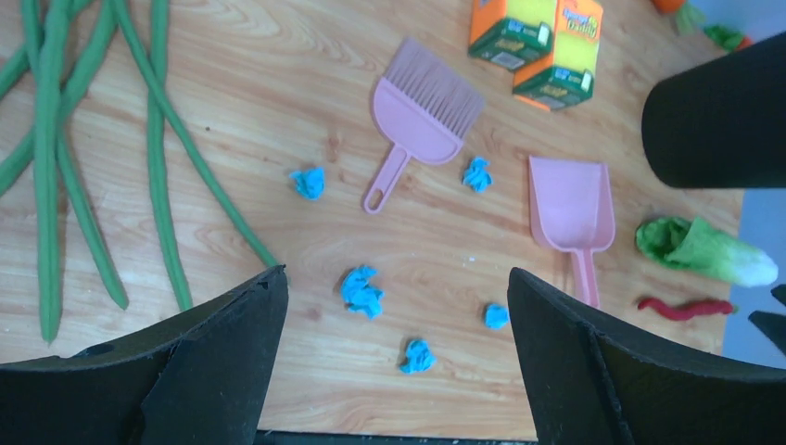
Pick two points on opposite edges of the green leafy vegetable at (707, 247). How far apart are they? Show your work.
Actual span: about 7.7 cm
Opposite edges: (700, 275), (713, 227)
Span in pixels = sqrt((713 - 700)^2 + (275 - 227)^2) = 50 px
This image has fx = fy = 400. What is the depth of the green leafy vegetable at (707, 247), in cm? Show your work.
Depth = focal length * actual span / span in pixels = 400 * 7.7 / 50 = 61.6 cm
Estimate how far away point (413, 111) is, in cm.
44.6
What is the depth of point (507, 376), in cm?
50.8
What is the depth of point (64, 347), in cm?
31.4
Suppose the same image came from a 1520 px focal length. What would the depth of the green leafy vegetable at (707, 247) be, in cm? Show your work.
Depth = focal length * actual span / span in pixels = 1520 * 7.7 / 50 = 234.1 cm
